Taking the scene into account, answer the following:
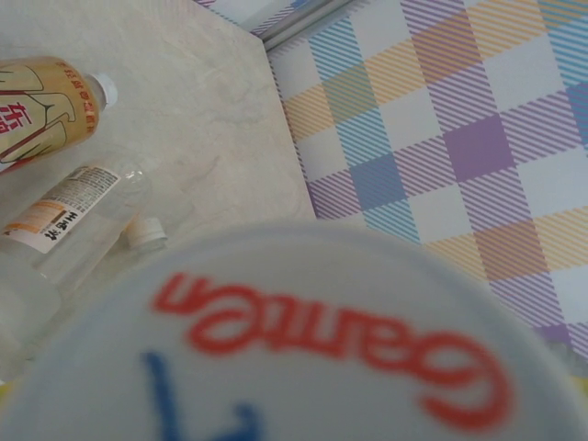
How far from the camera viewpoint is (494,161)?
57.9 centimetres

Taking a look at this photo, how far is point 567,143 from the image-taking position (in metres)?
0.531

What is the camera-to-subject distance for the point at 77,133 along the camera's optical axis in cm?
26.1

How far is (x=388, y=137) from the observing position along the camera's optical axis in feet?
2.141

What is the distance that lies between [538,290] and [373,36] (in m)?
0.513

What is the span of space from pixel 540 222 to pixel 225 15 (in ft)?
2.012

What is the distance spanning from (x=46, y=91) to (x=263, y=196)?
340 mm

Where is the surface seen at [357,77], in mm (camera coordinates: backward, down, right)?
(-664, -266, 128)

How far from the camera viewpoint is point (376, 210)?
0.680m

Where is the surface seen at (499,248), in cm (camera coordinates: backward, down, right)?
(-59.2, 4.4, 34.8)

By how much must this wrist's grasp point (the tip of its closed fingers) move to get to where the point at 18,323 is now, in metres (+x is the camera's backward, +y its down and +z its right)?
(-0.111, 0.023, -0.155)

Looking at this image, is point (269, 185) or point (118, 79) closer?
point (118, 79)

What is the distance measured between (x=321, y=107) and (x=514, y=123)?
332 mm

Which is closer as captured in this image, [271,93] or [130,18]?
[130,18]

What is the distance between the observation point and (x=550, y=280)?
56.3 centimetres

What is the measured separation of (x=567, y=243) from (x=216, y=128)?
1.814ft

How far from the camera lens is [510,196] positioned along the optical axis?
575 millimetres

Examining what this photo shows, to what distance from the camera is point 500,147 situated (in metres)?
0.573

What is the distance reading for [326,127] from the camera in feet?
2.310

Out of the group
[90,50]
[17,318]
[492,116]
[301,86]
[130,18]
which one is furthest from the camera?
[301,86]

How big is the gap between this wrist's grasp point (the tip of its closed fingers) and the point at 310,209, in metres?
0.591

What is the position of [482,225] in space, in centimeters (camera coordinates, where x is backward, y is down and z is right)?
(-59.9, 0.6, 32.4)

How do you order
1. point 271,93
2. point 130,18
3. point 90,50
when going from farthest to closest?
point 271,93
point 130,18
point 90,50

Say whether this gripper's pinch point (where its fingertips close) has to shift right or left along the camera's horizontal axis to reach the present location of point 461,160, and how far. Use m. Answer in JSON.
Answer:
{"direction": "right", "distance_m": 0.289}

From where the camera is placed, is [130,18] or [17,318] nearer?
[17,318]

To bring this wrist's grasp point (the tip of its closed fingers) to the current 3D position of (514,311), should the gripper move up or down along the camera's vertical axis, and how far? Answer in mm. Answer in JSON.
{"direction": "down", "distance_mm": 114}

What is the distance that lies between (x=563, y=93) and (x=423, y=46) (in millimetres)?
223
